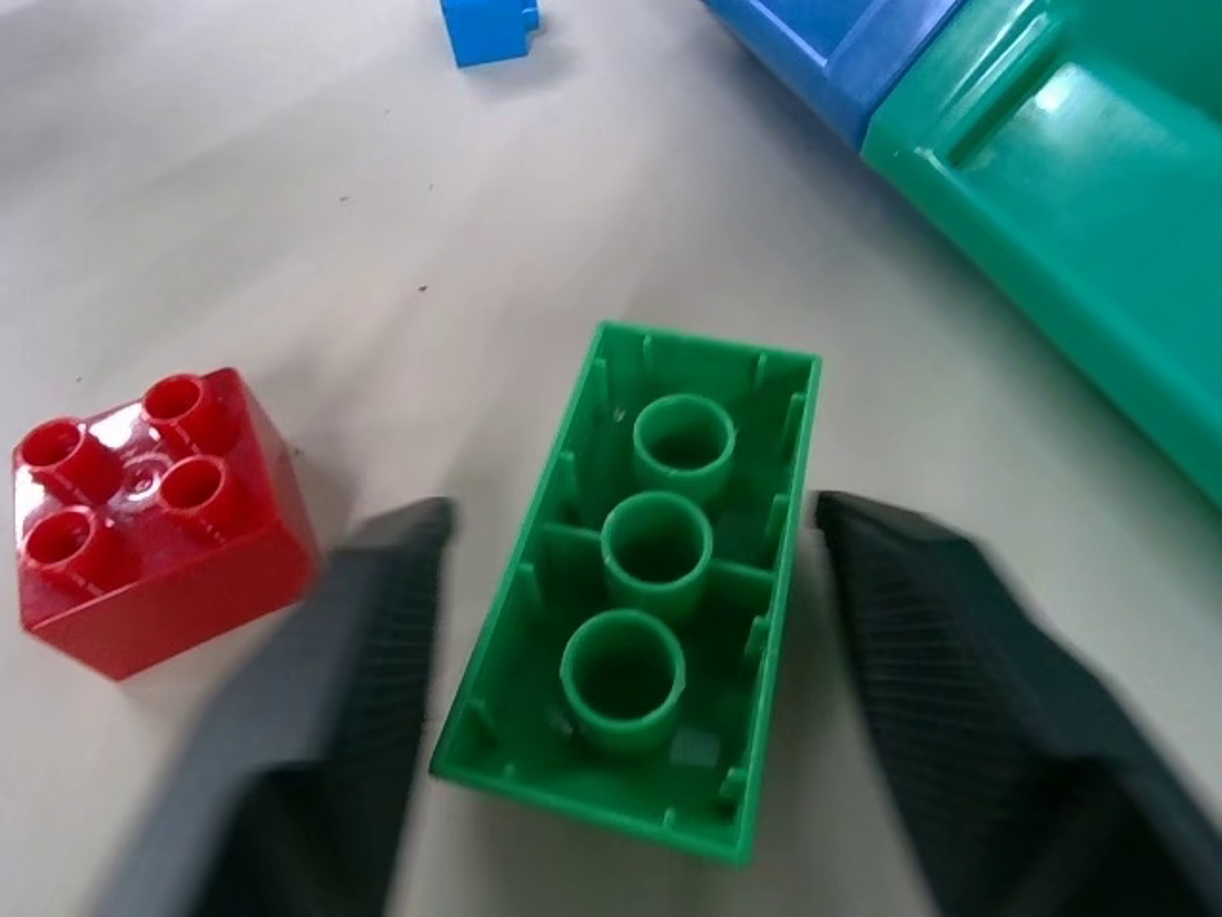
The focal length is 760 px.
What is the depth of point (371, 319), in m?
0.140
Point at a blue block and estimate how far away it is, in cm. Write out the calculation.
Position in the image: (489, 29)
Edge pixels: (449, 33), (527, 33)
Span in the image = 527 - 449 = 78 px
Actual span: about 1.9 cm
Depth = focal length * actual span / span in the image = 760 * 1.9 / 78 = 18.5 cm
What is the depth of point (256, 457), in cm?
10.0
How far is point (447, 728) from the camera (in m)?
0.073
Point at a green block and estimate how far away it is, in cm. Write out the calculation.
Position in the image: (558, 726)
Edge pixels: (508, 563), (785, 611)
Span in the image = sqrt((785 - 508)^2 + (611 - 563)^2) = 281 px
Actual span: about 3.0 cm
Depth = focal length * actual span / span in the image = 760 * 3.0 / 281 = 8.1 cm
